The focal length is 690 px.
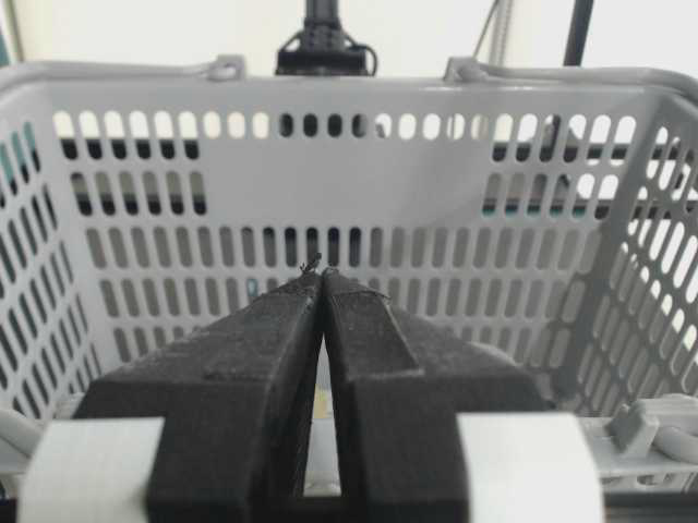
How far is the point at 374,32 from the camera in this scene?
3.276 feet

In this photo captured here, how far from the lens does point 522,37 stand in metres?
1.02

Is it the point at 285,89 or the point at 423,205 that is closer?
the point at 285,89

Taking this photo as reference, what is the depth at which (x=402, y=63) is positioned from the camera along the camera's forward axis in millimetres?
1024

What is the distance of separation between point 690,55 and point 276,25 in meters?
0.63

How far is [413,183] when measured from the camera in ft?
1.44

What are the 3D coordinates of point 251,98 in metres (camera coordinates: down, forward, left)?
(-0.089, 0.390, 0.048)

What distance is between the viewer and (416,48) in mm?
1012

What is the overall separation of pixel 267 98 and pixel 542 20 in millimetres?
755

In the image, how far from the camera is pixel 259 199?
43.8 cm

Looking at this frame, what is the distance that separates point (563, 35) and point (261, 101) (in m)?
0.78

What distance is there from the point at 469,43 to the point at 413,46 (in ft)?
0.27

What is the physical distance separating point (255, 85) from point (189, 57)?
2.314 ft

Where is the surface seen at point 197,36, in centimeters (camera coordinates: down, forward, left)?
(-32.5, 101.9, 20.3)

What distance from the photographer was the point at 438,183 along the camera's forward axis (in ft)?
1.44

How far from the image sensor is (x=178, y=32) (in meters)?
1.02

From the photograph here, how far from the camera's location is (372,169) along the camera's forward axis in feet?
1.41

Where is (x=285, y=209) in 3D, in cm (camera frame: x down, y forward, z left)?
(-3.0, 44.4, 3.3)

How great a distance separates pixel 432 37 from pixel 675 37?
1.236 feet
